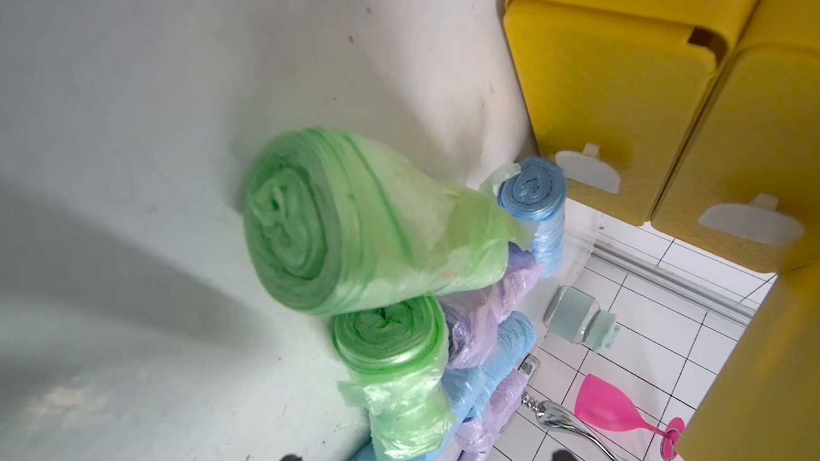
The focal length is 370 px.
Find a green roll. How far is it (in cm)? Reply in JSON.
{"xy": [391, 342], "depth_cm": 12.6}
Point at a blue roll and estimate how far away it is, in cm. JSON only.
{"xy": [532, 196], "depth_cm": 21.4}
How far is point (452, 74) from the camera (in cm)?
13.0
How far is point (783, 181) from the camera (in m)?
0.137
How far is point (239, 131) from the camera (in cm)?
7.7
